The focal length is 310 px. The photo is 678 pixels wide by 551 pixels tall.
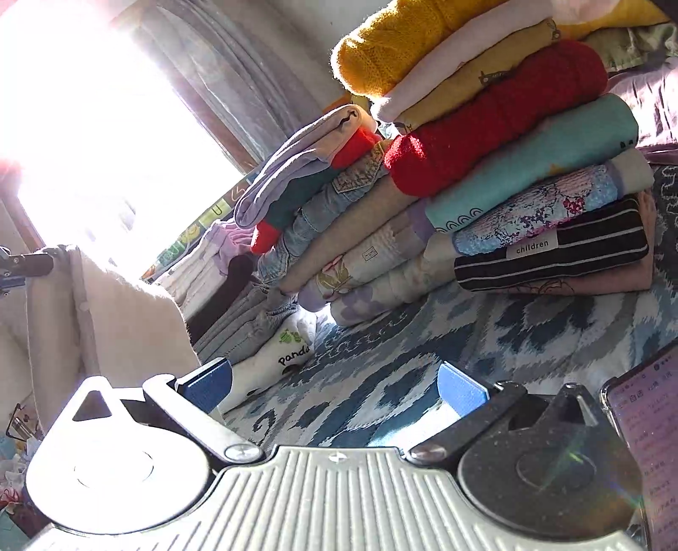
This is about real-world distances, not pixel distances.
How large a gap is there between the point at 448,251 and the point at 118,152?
2074 mm

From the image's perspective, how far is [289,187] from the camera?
31.5cm

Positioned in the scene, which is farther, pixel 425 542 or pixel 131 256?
pixel 131 256

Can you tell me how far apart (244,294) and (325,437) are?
0.249 meters

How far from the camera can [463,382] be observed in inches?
4.04

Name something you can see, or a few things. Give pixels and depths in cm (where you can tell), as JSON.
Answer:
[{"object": "patterned bedspread", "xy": [381, 364], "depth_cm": 30.0}, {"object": "stacks", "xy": [487, 178], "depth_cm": 19.8}, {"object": "phone", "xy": [648, 428]}]

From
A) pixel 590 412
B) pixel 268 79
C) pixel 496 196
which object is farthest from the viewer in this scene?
pixel 268 79

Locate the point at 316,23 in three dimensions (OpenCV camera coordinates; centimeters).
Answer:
(-10.0, -144.8, 129.5)

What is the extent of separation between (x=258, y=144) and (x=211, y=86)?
0.476m

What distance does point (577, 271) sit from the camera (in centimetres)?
16.8

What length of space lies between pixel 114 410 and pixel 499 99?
252mm

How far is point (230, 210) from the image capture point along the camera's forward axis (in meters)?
1.657

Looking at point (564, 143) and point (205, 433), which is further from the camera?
point (564, 143)

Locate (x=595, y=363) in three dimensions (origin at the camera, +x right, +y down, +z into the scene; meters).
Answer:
(0.156, 0.046, 0.136)

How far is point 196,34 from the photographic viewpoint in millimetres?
1283

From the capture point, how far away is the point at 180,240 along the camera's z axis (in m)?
1.622

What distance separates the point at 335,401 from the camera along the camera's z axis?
0.296 metres

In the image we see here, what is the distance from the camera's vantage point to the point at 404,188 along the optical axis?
0.233 meters
